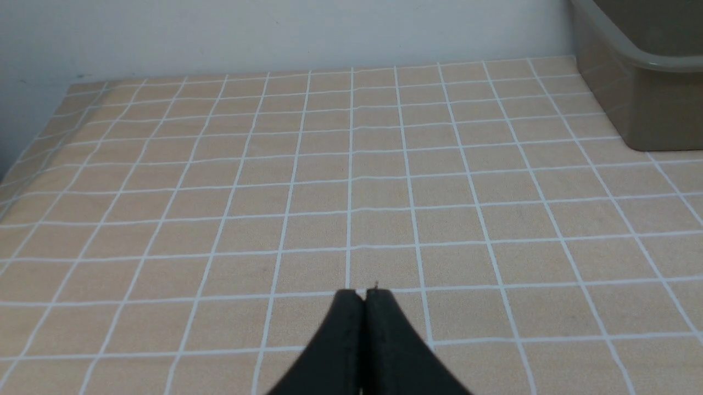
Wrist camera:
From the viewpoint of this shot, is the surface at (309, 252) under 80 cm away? yes
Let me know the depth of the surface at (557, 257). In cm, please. 31.8 cm
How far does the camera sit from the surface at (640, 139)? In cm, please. 38.7 cm
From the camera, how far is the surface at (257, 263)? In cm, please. 33.5 cm
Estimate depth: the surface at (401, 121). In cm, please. 46.1 cm
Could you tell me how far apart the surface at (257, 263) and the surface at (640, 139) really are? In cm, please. 30.6 cm
